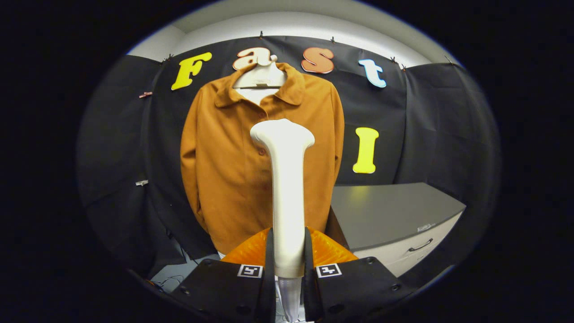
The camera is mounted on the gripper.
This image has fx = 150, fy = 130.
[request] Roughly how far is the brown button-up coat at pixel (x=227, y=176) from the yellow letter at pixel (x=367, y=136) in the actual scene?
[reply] 79 centimeters
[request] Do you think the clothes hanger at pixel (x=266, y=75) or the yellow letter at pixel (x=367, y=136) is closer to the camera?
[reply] The clothes hanger
